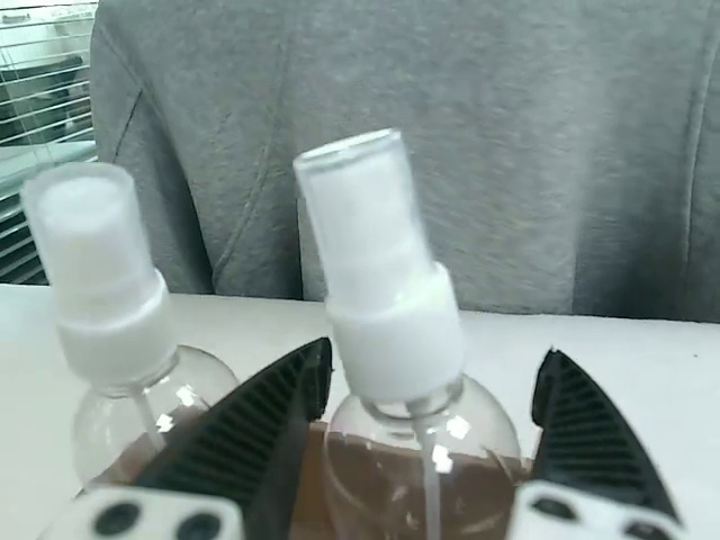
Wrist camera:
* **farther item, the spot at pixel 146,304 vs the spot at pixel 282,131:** the spot at pixel 282,131
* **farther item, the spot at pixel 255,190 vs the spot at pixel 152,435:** the spot at pixel 255,190
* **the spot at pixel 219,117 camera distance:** 318mm
